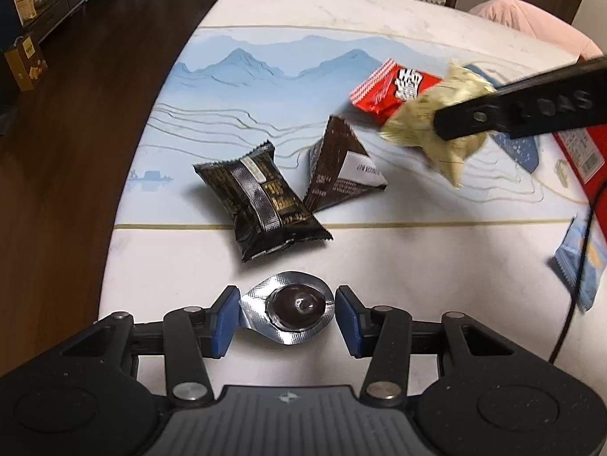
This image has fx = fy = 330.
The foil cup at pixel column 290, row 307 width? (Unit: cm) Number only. 4.0
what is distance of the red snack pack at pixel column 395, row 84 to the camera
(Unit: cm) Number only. 26.3
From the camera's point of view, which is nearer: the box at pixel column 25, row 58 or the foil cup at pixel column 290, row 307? foil cup
